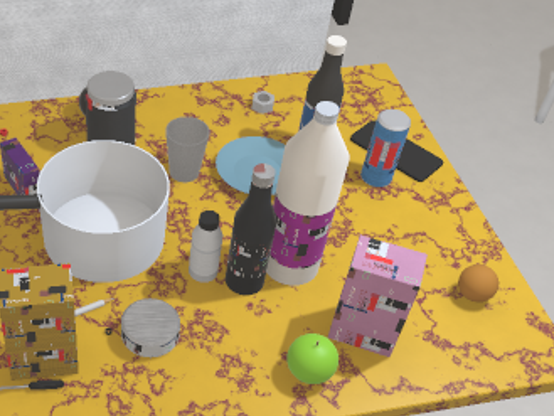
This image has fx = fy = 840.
Going straight from the spot at (320, 169) to the box at (19, 167) covers 489 mm.
Going straight from the spot at (229, 261) to the bottle at (253, 234) covers 89 mm.
Going straight from the spot at (347, 282) to the spot at (339, 403) covers 170 mm.
